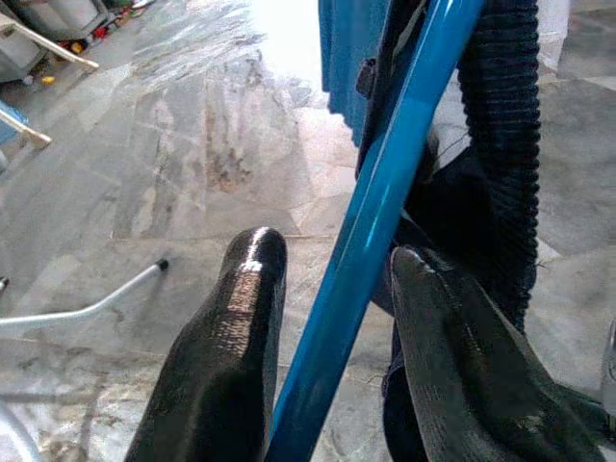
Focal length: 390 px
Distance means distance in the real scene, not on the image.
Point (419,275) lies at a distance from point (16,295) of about 1.379 m.
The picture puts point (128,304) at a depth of 0.999 m.
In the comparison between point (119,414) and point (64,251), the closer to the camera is point (119,414).
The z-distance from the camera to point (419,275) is 0.084 m.
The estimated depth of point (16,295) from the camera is 1.129 m.
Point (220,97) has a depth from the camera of 1.446 m.
